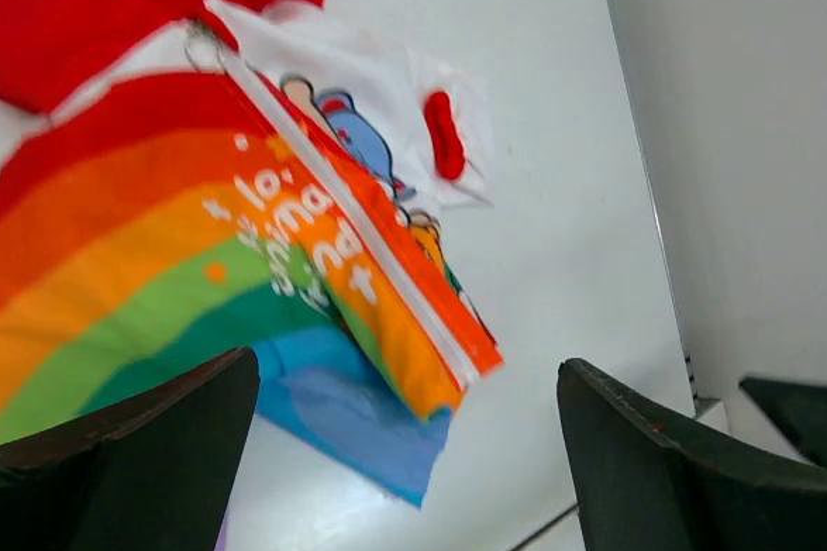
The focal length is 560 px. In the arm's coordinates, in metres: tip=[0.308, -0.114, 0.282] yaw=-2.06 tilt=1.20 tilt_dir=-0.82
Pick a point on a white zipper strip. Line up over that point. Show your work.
White zipper strip: pixel (386, 258)
Where the gripper would land: (153, 387)
Error right in the image ≈ 0.135 m
Error up in the image ≈ 0.097 m
Image right, in the arm's axes = (cos(yaw), sin(yaw)) = (cos(-2.06), sin(-2.06)) = (-0.470, -0.883)
Image up, in the arm's axes = (-sin(yaw), cos(yaw)) = (0.883, -0.470)
Move = error right × image right + error up × image up = 0.135 × (-0.470, -0.883) + 0.097 × (0.883, -0.470) = (0.022, -0.165) m
Target = tip + move = (0.308, -0.114) + (0.022, -0.165) = (0.330, -0.279) m
Length of the move = √(0.022² + (-0.165)²) = 0.166 m
Lined up to begin with (within 0.02 m)? 0.166 ≥ 0.02, so no
